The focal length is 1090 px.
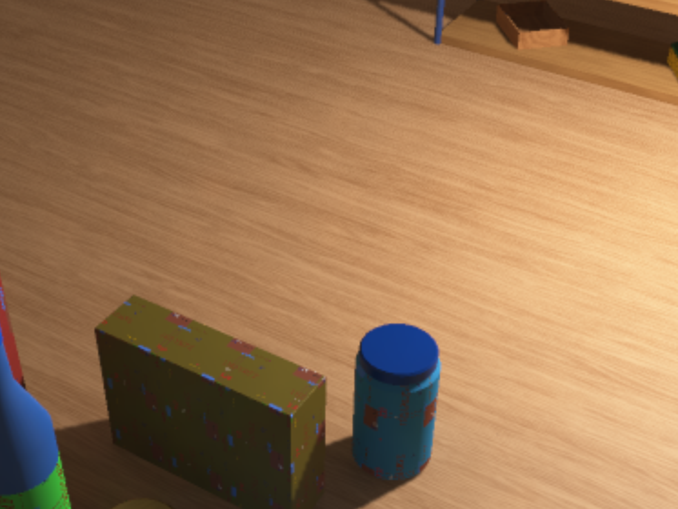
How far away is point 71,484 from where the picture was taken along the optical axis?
1075 mm

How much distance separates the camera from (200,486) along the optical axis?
1073mm

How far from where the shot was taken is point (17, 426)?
2.787 ft

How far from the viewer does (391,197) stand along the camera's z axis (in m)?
1.491

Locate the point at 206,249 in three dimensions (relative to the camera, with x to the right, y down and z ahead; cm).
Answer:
(-16.9, -0.6, 139.0)

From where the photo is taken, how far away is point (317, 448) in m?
1.016

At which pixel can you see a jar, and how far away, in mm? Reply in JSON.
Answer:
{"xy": [395, 400], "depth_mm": 1017}

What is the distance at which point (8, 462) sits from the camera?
33.51 inches

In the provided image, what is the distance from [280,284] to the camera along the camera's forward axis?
133.7 cm

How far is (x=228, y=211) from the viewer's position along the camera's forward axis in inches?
57.38

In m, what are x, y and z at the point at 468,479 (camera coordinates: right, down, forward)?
(0.129, 0.225, 1.095)
